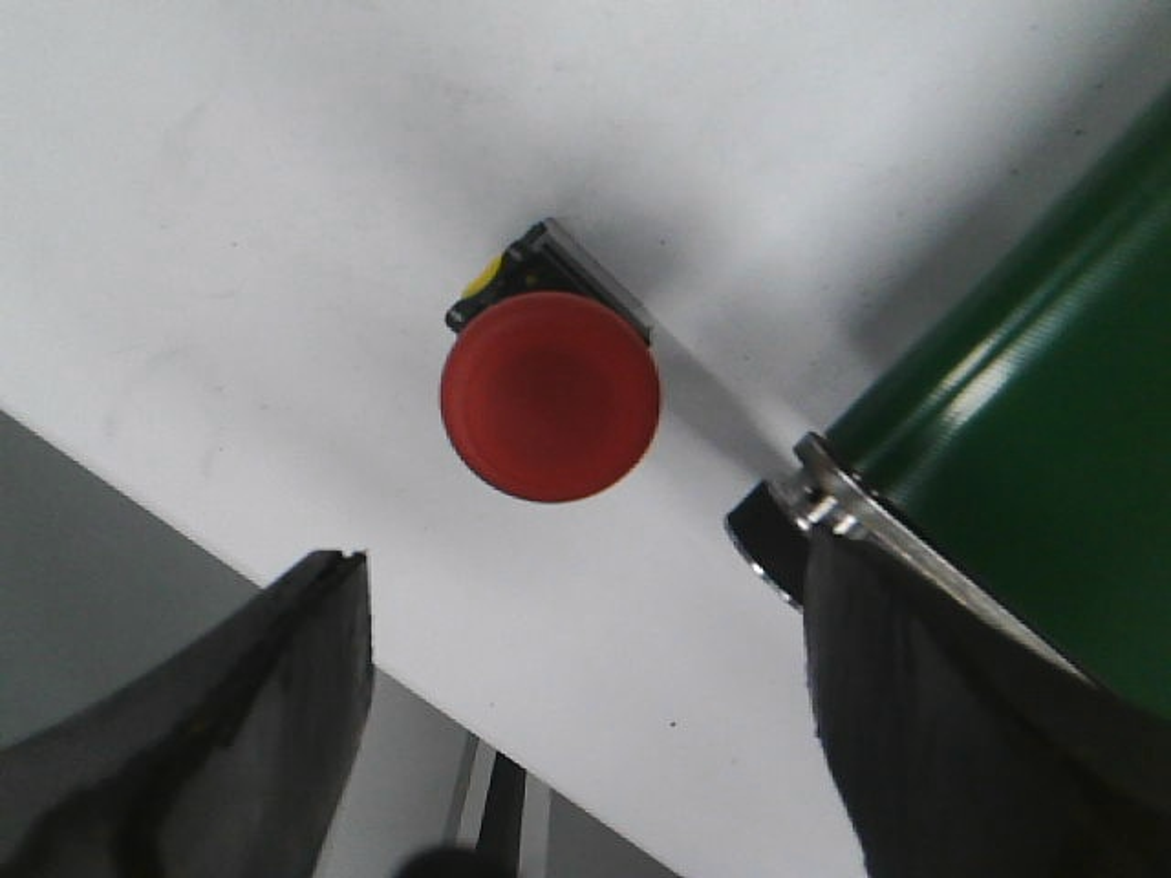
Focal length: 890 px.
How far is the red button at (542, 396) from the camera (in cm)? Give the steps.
True size ≈ 3.8 cm
Edges: (441, 396), (659, 396)
Size in the image = 659 − 441 = 218 px
Depth = focal length × true size / size in the image = 890 × 3.8 / 218 = 15.5 cm
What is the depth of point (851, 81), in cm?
21.0
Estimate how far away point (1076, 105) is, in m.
0.212
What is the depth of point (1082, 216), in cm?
15.7
